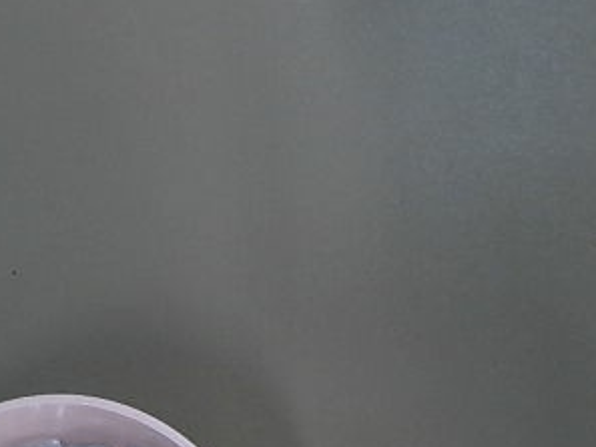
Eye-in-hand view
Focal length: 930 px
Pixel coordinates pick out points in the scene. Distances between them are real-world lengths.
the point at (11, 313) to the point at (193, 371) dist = 112 mm
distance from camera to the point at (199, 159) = 491 mm
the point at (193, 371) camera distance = 456 mm
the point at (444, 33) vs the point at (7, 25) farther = The point at (7, 25)
